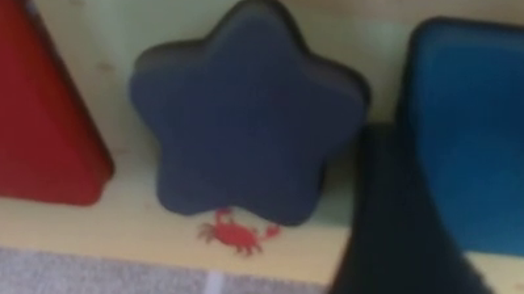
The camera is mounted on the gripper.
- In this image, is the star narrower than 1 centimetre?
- no
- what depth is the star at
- 11.5 centimetres
